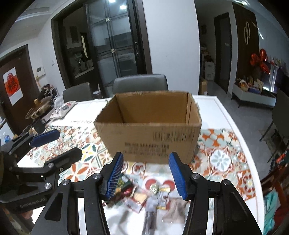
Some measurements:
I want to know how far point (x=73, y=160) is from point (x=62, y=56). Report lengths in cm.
Around 216.5 cm.
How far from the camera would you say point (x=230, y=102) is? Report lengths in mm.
It's about 1814 mm away.
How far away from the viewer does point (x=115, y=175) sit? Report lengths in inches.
Maybe 3.5 in.
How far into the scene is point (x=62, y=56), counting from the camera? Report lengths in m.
The camera is 1.245 m from point (x=62, y=56).
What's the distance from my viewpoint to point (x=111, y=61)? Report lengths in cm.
That's 133.2 cm.
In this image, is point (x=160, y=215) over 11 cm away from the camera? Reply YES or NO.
YES
